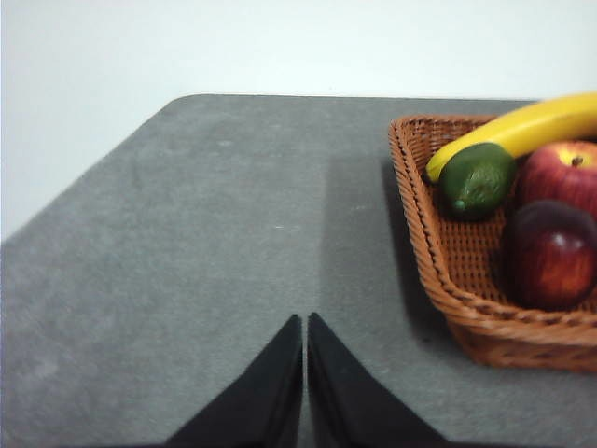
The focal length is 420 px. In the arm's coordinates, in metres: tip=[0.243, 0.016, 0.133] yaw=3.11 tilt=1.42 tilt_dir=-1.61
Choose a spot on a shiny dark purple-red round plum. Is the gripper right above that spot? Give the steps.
Shiny dark purple-red round plum: at (550, 255)
Where the gripper would land: below the image
Gap right in the image ~ 0.143 m
Gap up in the image ~ 0.116 m
Image right, in the arm's axes = (cos(yaw), sin(yaw)) = (cos(3.11), sin(3.11)) = (-1.000, 0.032)
Image up, in the arm's axes = (-sin(yaw), cos(yaw)) = (-0.032, -1.000)
Move = gap right * image right + gap up * image up = 0.143 * (-1.000, 0.032) + 0.116 * (-0.032, -1.000) = (-0.147, -0.111) m
Goal = tip + move = (0.243, 0.016) + (-0.147, -0.111) = (0.096, -0.095) m
Distance to move = sqrt((-0.147)**2 + (-0.111)**2) = 0.184 m
Lined up (within 0.02 m)? 0.184 >= 0.02, so no
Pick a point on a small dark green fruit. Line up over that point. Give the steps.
Small dark green fruit: at (477, 179)
Where the gripper would land: below the image
Gap right in the image ~ 0.135 m
Gap up in the image ~ 0.217 m
Image right, in the arm's axes = (cos(yaw), sin(yaw)) = (cos(3.11), sin(3.11)) = (-1.000, 0.032)
Image up, in the arm's axes = (-sin(yaw), cos(yaw)) = (-0.032, -1.000)
Move = gap right * image right + gap up * image up = 0.135 * (-1.000, 0.032) + 0.217 * (-0.032, -1.000) = (-0.142, -0.213) m
Goal = tip + move = (0.243, 0.016) + (-0.142, -0.213) = (0.101, -0.197) m
Distance to move = sqrt((-0.142)**2 + (-0.213)**2) = 0.256 m
Lined up before the move (within 0.02 m)? 0.256 >= 0.02, so no
